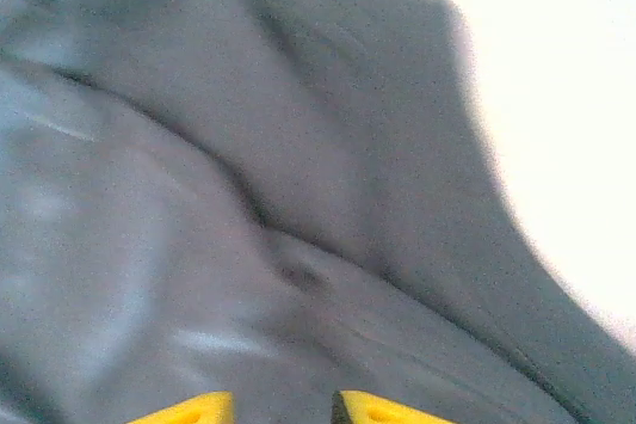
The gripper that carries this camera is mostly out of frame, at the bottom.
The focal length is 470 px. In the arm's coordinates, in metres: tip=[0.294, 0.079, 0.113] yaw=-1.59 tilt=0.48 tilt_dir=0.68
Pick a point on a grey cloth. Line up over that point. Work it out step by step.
Grey cloth: at (195, 172)
Going straight down, the gripper lands at: (364, 303)
Offset right in the picture ≈ -0.073 m
Offset up in the picture ≈ 0.054 m
Picture right, in the arm's axes = (cos(yaw), sin(yaw)) = (cos(-1.59), sin(-1.59)) = (-0.019, -1.000)
Picture up, in the arm's axes = (-sin(yaw), cos(yaw)) = (1.000, -0.019)
Move = offset right × picture right + offset up × picture up = -0.073 × (-0.019, -1.000) + 0.054 × (1.000, -0.019) = (0.055, 0.072) m
Target = tip + move = (0.294, 0.079) + (0.055, 0.072) = (0.349, 0.151) m
Distance to move = √(0.055² + 0.072²) = 0.091 m
Lined up before moving (within 0.02 m)? 0.091 ≥ 0.02, so no
